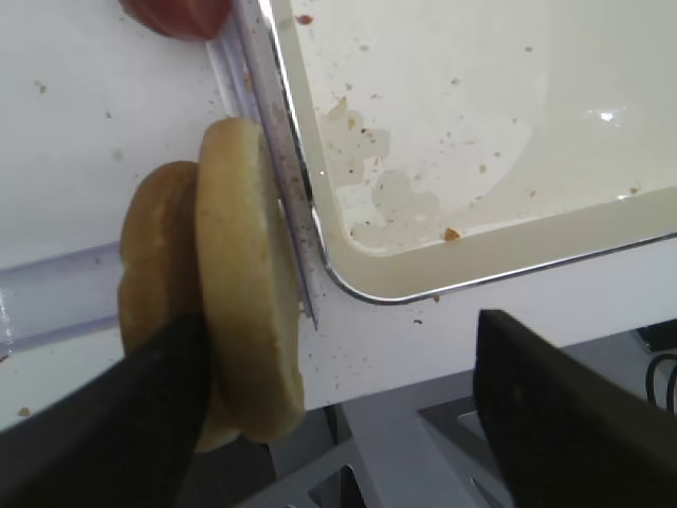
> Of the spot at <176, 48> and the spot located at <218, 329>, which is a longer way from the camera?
The spot at <176, 48> is the farther one.
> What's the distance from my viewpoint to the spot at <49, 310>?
It's roughly 21.0 cm from the lens.
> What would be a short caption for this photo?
Gripper near bread beside a crumb-strewn tray
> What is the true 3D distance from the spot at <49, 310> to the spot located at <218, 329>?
Somewhere around 12.9 cm.
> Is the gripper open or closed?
The gripper is open, with a wide gap between its two dark fingers.
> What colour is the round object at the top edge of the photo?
Red
